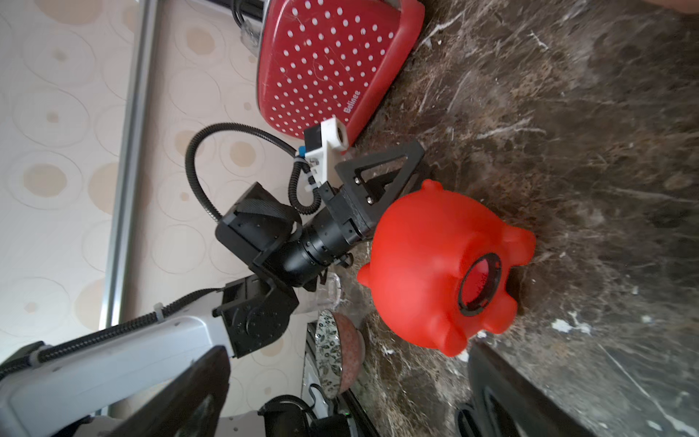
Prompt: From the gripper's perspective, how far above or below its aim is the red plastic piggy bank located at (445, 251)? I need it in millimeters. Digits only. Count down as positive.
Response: -7

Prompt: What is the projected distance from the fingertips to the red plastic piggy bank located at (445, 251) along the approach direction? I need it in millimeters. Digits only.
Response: 59

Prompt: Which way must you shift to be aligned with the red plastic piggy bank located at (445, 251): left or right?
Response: right

